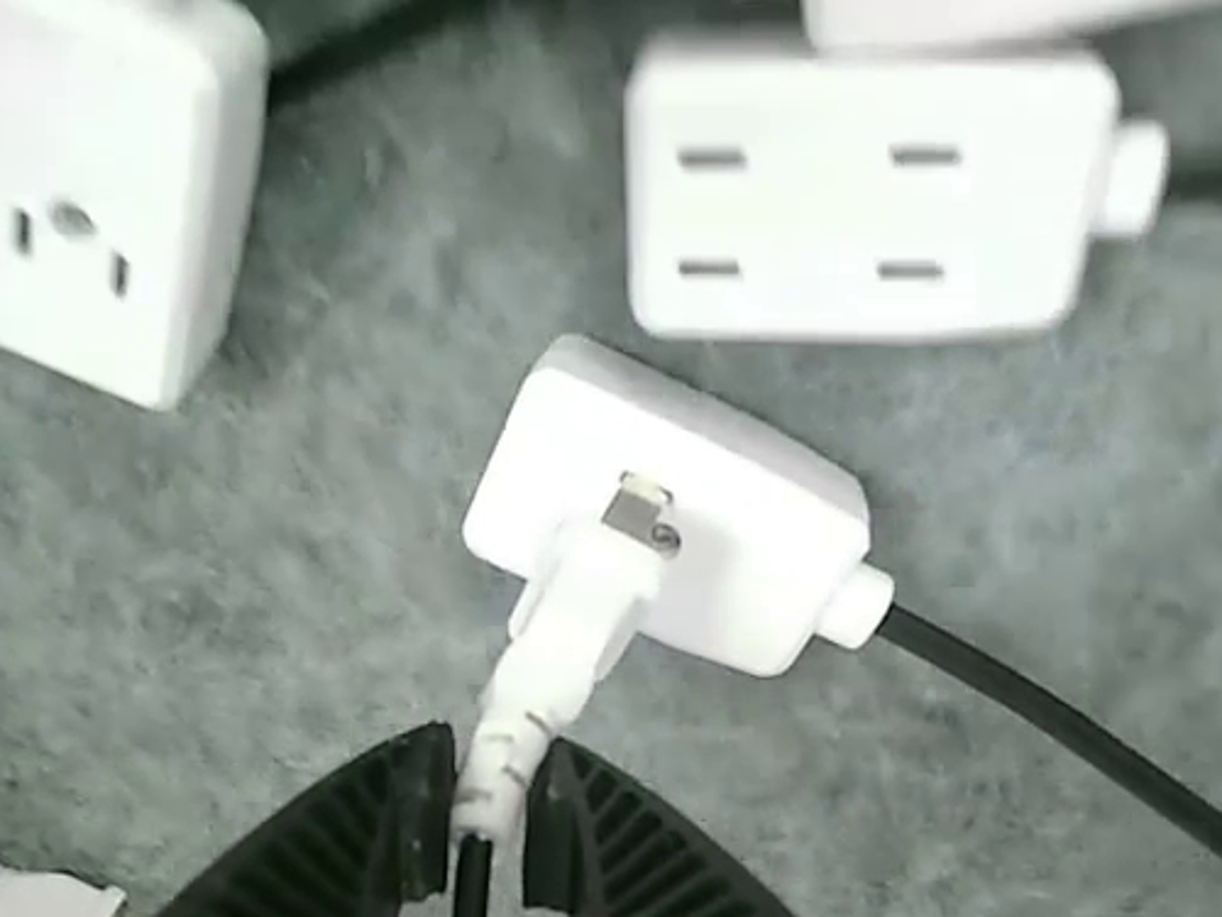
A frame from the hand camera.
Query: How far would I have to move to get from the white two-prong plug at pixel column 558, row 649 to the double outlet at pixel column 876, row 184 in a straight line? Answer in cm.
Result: 6.7cm
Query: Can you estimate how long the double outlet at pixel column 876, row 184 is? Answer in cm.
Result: 6.3cm
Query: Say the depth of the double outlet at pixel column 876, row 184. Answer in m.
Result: 0.131m
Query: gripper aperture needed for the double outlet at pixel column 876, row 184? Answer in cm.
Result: 3.2cm
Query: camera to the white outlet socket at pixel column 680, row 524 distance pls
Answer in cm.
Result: 15.3cm
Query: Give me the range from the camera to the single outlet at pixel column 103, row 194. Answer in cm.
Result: 13.5cm
